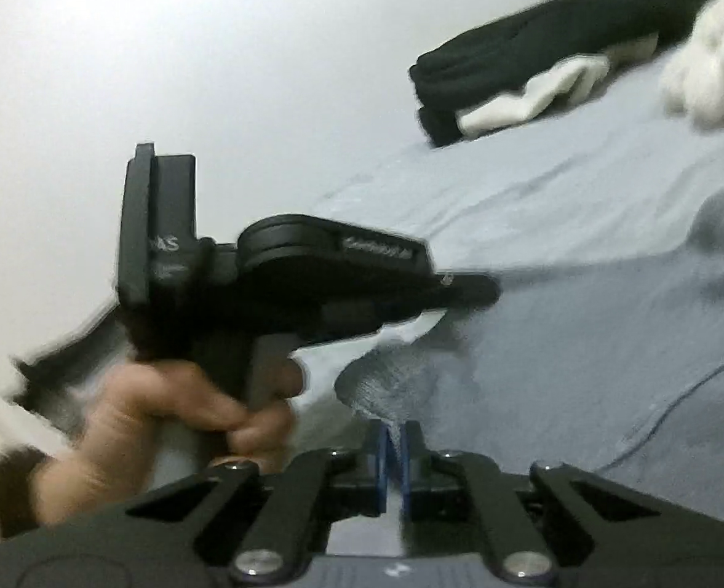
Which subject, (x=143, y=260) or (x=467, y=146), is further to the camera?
(x=467, y=146)

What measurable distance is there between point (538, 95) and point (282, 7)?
1227 mm

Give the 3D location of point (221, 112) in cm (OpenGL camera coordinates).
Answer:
(-49.2, 63.2, -144.8)

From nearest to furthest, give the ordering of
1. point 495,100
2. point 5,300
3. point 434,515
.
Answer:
point 434,515, point 495,100, point 5,300

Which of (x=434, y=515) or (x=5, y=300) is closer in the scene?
(x=434, y=515)

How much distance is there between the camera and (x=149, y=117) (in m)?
1.393

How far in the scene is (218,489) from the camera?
0.247 ft

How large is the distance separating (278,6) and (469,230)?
1456 millimetres

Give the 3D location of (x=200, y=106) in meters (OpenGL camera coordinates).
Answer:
(-0.569, 0.654, -1.429)

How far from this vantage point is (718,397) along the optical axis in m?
0.115

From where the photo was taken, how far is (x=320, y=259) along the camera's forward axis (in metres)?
0.172

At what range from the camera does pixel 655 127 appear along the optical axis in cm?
32.0

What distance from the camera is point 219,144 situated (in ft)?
4.831

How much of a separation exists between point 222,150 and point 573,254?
145.6cm

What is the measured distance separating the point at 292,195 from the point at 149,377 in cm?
144.8

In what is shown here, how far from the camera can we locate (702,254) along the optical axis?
0.170 meters

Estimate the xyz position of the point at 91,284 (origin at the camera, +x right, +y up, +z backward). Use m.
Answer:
(-1.002, 0.048, -1.479)

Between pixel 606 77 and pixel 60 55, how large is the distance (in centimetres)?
173.4

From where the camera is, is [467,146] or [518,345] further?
[467,146]

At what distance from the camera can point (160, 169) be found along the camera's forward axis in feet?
0.609

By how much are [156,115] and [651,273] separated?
1609 millimetres

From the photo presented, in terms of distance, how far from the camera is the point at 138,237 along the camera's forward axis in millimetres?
163

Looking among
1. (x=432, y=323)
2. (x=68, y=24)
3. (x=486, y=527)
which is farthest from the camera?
(x=68, y=24)
